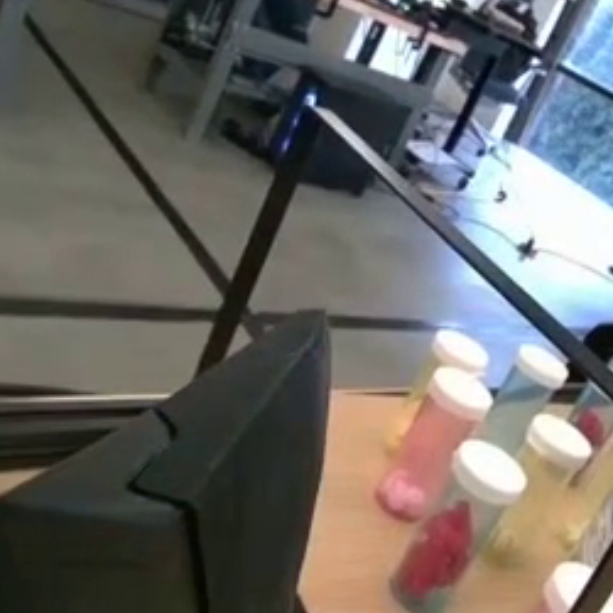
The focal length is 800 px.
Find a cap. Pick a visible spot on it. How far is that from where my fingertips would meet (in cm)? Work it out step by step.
Where the fingertips would meet: pixel (485, 343), depth: about 11.0 cm
Cap: pixel (489, 474), depth: about 27.5 cm
Forward = object depth - fingertip depth = 27.5 - 11.0 = 16.5 cm
Right of the fingertips: about 1.7 cm
Down from the fingertips: about 7.4 cm
Total distance = sqrt(forward^2 + right^2 + down^2) = sqrt(16.5^2 + 1.7^2 + 7.4^2) = 18.2 cm
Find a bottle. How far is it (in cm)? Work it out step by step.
Position in the image: (457, 403)
Edge pixels: (397, 518), (469, 375)
Size in the image = sqrt((469 - 397)^2 + (518 - 375)^2) = 160 px
Actual size: about 6.5 cm
Distance from the camera = focal length * actual size / size in the image = 800 * 6.5 / 160 = 32.5 cm
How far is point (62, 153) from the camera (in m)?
2.79
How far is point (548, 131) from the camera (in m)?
5.31
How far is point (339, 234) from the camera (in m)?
3.36
